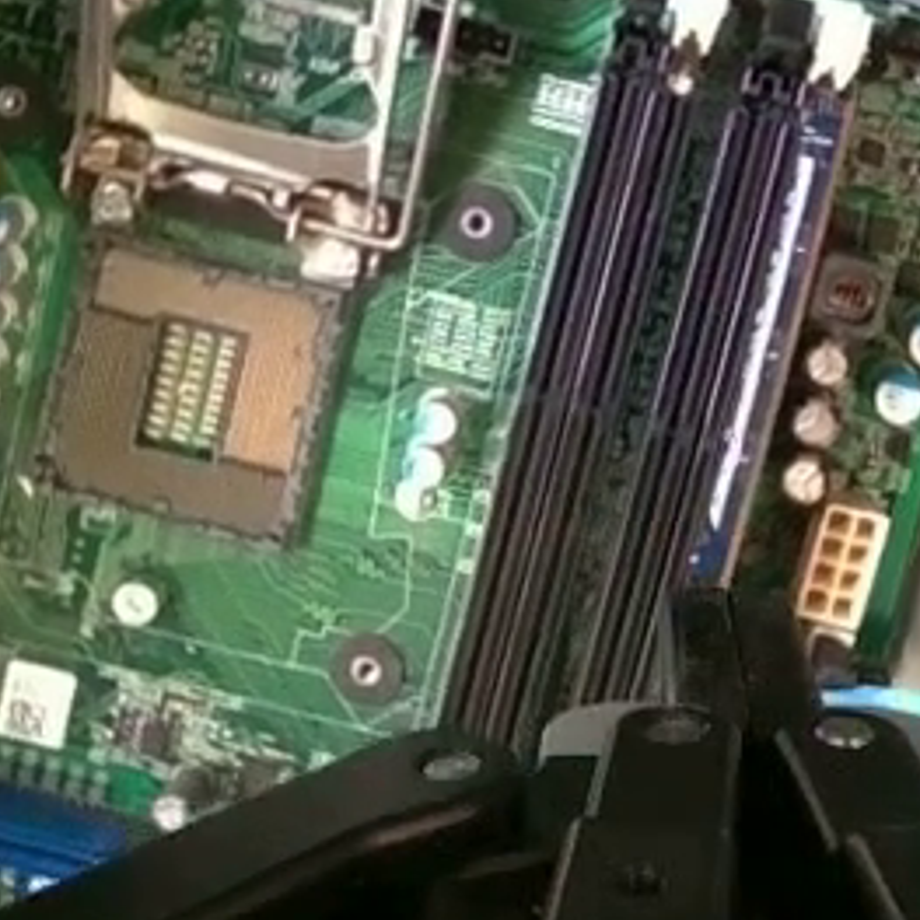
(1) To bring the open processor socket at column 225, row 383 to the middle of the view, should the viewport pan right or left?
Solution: left
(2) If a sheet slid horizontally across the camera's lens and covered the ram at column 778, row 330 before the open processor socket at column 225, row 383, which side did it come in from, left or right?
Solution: right
